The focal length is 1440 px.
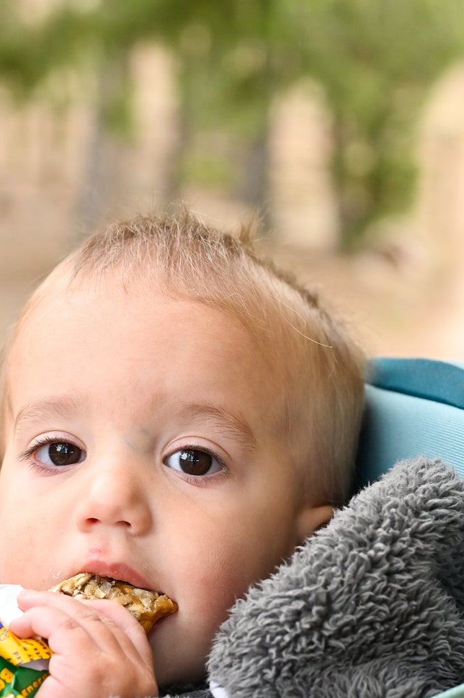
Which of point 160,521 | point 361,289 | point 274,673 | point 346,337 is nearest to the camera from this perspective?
point 274,673

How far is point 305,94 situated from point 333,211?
16.9 ft

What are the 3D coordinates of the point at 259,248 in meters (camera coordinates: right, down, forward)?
(0.03, -0.13, 1.86)

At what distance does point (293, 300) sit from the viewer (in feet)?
5.58

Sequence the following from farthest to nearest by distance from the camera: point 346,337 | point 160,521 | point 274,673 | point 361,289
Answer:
point 361,289, point 346,337, point 160,521, point 274,673

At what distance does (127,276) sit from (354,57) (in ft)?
24.8

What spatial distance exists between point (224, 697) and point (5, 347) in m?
0.64

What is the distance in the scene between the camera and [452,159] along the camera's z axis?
1880 centimetres

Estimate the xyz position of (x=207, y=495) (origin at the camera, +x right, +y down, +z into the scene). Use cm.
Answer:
(-3, 15, 150)

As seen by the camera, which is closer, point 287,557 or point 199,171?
point 287,557

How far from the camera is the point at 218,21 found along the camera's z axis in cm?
599

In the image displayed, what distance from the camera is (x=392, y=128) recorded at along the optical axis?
14595 millimetres

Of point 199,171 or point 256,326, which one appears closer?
point 256,326

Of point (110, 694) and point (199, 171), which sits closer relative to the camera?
point (110, 694)

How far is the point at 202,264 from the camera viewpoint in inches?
64.2

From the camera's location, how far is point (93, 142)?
38.3ft

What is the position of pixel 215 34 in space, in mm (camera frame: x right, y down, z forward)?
(-74, -1298, 6092)

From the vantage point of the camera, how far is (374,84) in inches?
357

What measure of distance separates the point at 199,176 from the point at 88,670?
14.9 meters

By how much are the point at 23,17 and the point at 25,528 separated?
6.39 m

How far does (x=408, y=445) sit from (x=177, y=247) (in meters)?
0.36

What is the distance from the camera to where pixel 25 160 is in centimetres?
2037

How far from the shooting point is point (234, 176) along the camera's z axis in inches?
679
